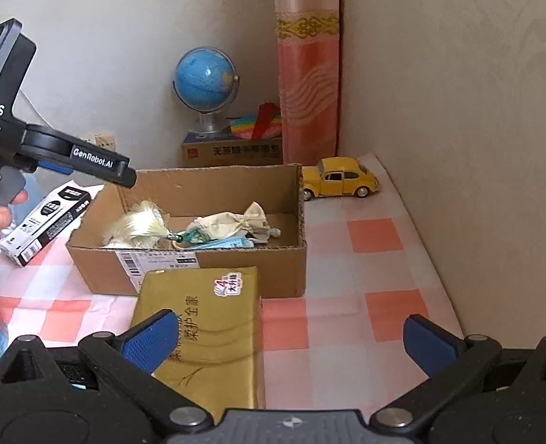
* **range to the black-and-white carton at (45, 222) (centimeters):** 42
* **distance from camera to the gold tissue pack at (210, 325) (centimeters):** 23
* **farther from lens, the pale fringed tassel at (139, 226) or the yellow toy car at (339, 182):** yellow toy car
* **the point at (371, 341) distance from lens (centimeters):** 27
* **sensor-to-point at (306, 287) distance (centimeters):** 33
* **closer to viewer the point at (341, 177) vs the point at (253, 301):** point at (253, 301)
